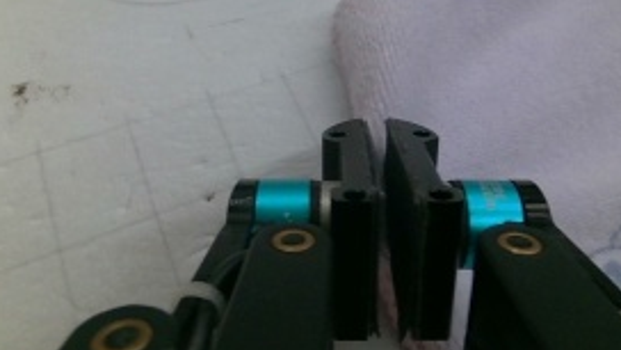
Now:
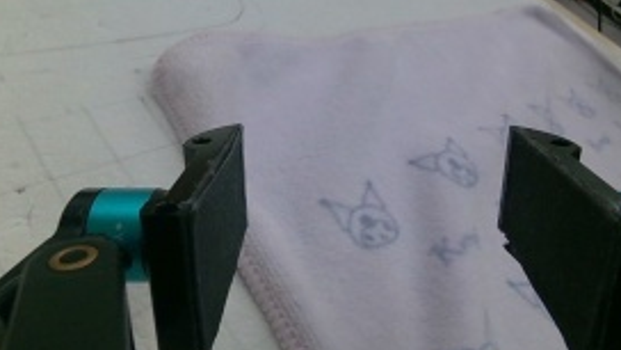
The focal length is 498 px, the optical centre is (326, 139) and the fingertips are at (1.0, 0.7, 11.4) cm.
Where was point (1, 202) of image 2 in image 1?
[188, 214]
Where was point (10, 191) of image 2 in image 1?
[198, 198]
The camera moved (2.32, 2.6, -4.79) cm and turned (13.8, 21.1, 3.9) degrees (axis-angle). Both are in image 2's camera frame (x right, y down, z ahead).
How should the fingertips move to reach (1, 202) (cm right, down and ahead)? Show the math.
Same point in image 1: (188, 214)
Lens distortion: small
With the camera's turn undone = (188, 214) rotated by (-13.8, -21.1, -3.9) degrees = (-55, 396)
Disparity in y = 396 − 202 = 194 px
Pixels from centre = 396 − 139 = 257 px
Depth = (focal length × move down − pixels from centre × move ahead) / disparity = (498 × 2.6 − 257 × (-4.79)) / 194 = (1294.8 − (-1231.03)) / 194 = 2525.83 / 194 = 13.0 cm
Right of the camera = (x − centre x) × depth / focal length = (1 − 326) × 13.0 / 498 = -8.5 cm
Down from the camera = (y − centre y) × depth / focal length = (202 − 139) × 13.0 / 498 = 1.6 cm
Offset = (right, down, depth) − fingertips = (-8.5, 1.6, 13.0) − (1.0, 0.7, 11.4) = (-9.5, 0.9, 1.6) cm
Between the fingers? no
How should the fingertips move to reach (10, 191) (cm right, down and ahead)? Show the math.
Same point in image 1: (198, 198)
Lens distortion: small
With the camera's turn undone = (198, 198) rotated by (-13.8, -21.1, -3.9) degrees = (-38, 371)
Disparity in y = 371 − 191 = 180 px
Pixels from centre = 371 − 139 = 232 px
Depth = (focal length × move down − pixels from centre × move ahead) / disparity = (498 × 2.6 − 232 × (-4.79)) / 180 = (1294.8 − (-1111.28)) / 180 = 2406.08 / 180 = 13.4 cm
Right of the camera ≈ -8.7 cm
Down from the camera ≈ 1.4 cm
Offset = (right, down, depth) − fingertips = (-8.7, 1.4, 13.4) − (1.0, 0.7, 11.4) = (-9.7, 0.7, 2.0) cm
Between the fingers? no
